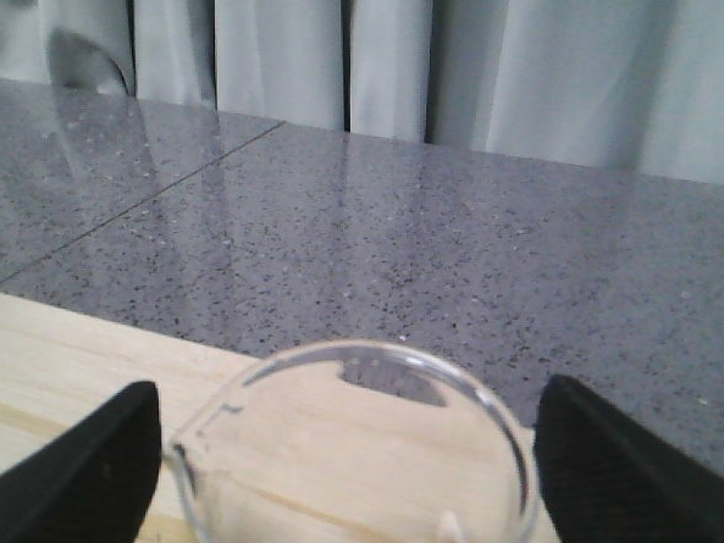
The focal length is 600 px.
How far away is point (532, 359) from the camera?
0.773ft

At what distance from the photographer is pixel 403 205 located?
1.193 ft

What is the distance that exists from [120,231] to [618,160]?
0.349m

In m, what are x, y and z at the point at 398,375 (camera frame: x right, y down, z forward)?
(0.012, 0.034, 0.199)

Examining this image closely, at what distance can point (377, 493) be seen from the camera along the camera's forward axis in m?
0.153

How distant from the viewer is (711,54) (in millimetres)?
401

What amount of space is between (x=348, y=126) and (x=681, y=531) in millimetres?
461

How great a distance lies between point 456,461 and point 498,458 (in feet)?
0.040

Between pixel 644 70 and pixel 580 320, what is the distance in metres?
0.246

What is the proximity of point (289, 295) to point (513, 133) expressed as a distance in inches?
10.26

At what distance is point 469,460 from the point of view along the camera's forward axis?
6.42 inches

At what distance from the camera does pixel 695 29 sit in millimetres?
402

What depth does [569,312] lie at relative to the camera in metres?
0.266

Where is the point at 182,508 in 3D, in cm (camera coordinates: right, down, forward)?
(-4.3, 5.7, 14.5)

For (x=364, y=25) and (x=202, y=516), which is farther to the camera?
(x=364, y=25)

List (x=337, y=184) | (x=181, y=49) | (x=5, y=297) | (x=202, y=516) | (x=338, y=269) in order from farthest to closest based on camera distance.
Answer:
(x=181, y=49)
(x=337, y=184)
(x=338, y=269)
(x=5, y=297)
(x=202, y=516)

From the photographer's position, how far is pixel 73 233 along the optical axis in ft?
1.010

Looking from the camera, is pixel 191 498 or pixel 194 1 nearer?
pixel 191 498

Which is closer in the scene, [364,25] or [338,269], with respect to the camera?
[338,269]

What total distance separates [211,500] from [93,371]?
63 mm

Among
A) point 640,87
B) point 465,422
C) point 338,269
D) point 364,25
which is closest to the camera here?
point 465,422

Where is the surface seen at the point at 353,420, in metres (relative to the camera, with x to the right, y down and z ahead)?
(-0.002, 0.043, 0.175)

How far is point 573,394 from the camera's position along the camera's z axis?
0.106m
